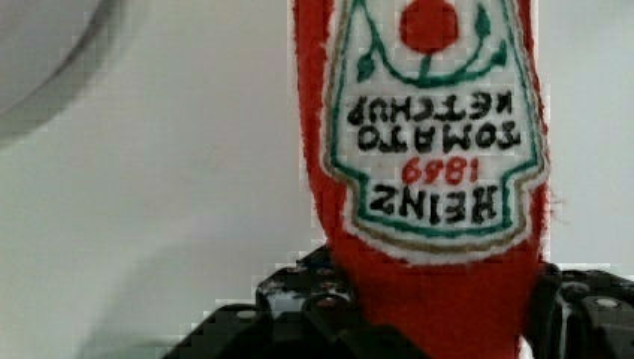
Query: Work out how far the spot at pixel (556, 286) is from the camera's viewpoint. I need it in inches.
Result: Approx. 5.1 inches
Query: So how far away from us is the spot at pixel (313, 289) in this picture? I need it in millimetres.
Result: Approx. 121 millimetres
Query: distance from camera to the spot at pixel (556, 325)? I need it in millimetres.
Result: Approx. 125 millimetres
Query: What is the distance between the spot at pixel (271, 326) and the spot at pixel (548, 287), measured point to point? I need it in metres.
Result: Approx. 0.080 metres
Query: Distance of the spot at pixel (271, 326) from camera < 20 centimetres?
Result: Yes
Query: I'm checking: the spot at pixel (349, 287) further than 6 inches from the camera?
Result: No
